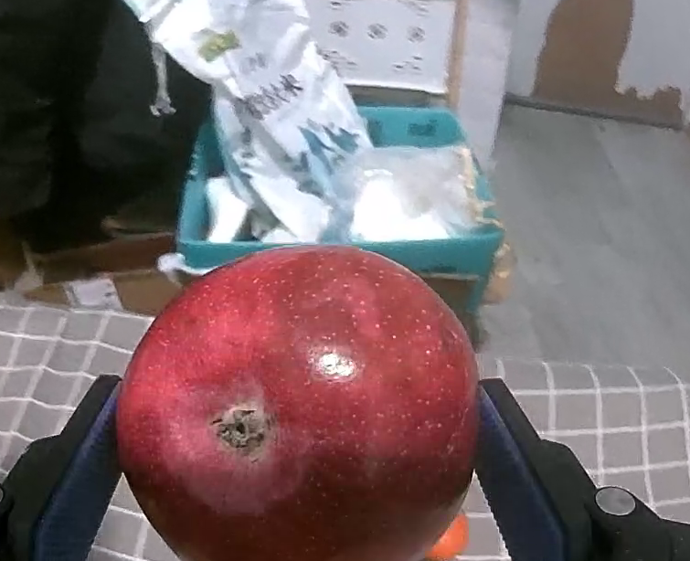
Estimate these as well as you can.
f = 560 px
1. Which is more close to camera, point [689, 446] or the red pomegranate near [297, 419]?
The red pomegranate near [297, 419].
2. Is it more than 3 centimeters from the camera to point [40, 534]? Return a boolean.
True
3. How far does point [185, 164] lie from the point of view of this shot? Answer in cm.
70.7 centimeters.
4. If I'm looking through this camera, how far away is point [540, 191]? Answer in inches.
51.6 inches.
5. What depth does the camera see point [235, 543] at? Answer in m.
0.079 meters.
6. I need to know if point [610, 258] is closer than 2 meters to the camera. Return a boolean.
True
